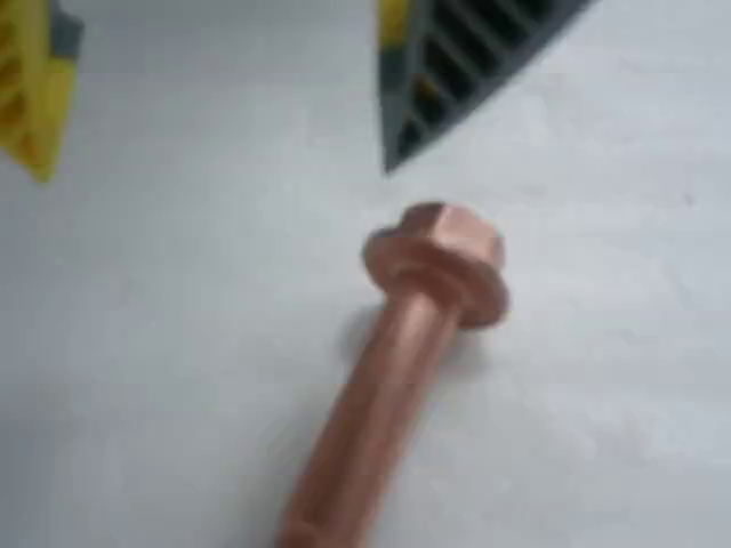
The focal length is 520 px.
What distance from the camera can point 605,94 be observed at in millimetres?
139

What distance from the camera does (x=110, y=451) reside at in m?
0.206

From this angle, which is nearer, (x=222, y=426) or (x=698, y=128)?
(x=698, y=128)

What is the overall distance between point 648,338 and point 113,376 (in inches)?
7.40

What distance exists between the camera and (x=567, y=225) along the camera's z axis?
15.9 cm

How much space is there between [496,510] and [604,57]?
0.591 ft

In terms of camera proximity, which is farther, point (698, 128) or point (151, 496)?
point (151, 496)

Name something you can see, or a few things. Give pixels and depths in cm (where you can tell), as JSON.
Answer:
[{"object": "copper-coloured hex-head metal bolt", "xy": [394, 389]}, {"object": "white desk sheet", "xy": [161, 344], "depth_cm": 18.0}]

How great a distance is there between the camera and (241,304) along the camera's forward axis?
172mm

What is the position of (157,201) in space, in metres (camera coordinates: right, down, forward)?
(-0.058, -0.019, 0.154)

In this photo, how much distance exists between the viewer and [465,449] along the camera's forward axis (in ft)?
0.674

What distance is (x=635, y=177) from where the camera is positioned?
0.151m

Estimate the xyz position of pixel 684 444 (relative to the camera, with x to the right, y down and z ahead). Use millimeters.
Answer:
(130, 69, 204)

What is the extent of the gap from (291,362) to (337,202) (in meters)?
0.063

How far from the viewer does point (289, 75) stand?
0.449ft

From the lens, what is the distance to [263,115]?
142mm

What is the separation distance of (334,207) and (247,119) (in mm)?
35
